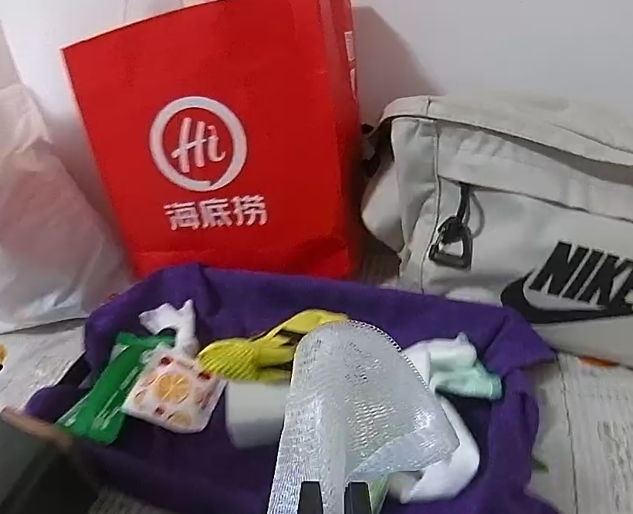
the red paper bag at (x=224, y=143) depth estimate (millimeters) = 379
the fruit-print packet at (x=174, y=394) distance to camera (millimeters) = 323
the beige Nike bag at (x=571, y=221) camera range (millimeters) = 303
depth to the surface at (x=244, y=106) (millimeters) = 360
